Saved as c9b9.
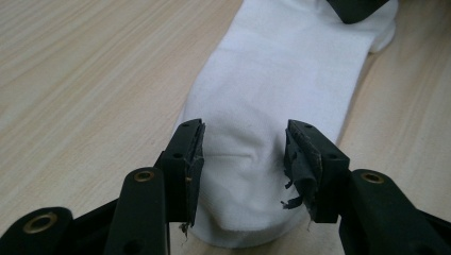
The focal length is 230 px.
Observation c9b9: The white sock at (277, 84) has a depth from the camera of 119mm.
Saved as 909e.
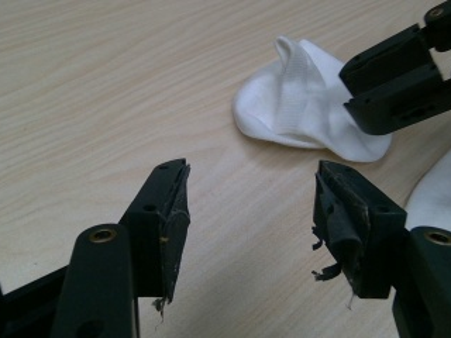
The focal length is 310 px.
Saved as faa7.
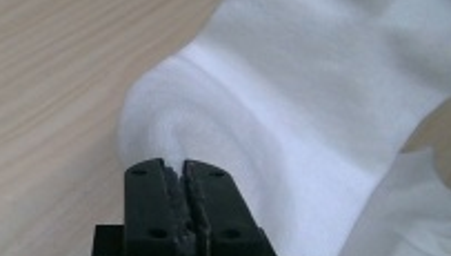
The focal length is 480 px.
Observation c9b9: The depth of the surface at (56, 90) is 137mm.
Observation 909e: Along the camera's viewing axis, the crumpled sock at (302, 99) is 181mm out.
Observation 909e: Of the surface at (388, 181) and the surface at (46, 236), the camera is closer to the surface at (46, 236).
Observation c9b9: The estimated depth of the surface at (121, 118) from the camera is 127mm.
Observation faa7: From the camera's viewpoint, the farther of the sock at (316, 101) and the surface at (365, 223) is the surface at (365, 223).
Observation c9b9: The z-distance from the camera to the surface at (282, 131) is 102mm.
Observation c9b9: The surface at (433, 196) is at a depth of 106mm.
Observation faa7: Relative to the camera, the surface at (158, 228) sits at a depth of 79mm.
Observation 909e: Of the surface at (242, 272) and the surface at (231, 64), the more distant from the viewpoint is the surface at (231, 64).
